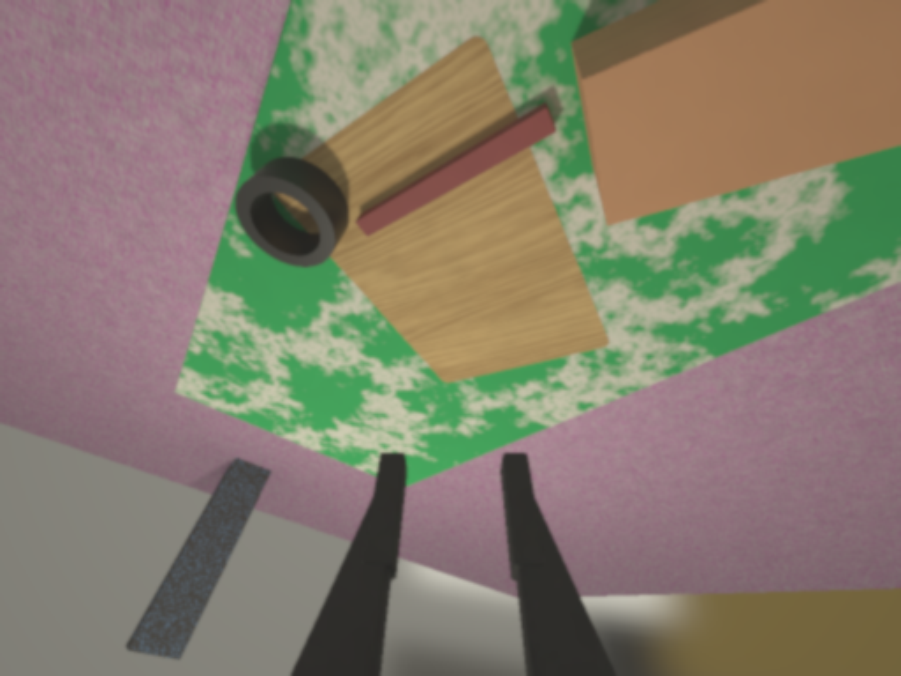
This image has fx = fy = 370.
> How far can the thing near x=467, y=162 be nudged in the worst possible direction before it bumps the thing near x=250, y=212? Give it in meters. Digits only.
0.012
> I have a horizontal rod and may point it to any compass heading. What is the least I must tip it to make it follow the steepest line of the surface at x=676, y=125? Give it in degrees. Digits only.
0
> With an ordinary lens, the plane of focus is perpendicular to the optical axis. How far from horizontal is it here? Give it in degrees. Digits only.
48
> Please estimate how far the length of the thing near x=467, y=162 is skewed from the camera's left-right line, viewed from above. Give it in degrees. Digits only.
33
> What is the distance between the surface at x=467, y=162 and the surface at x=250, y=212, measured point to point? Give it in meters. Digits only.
0.234
